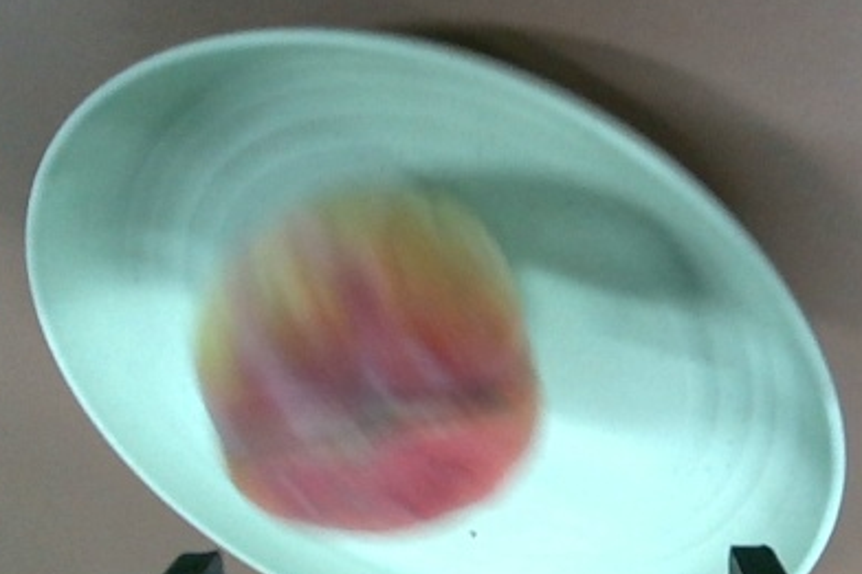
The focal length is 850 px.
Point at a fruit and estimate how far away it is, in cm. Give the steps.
Position in the image: (372, 366)
Endpoints: (314, 204), (420, 523)
Apparent span = sqrt((420 - 314)^2 + (523 - 204)^2) = 336 px
Physical span: about 9.0 cm
Distance = focal length * physical span / apparent span = 850 * 9.0 / 336 = 22.8 cm
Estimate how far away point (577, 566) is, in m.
0.276
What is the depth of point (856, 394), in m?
0.218
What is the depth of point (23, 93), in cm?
23.5
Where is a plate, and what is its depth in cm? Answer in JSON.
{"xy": [684, 388], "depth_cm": 22.3}
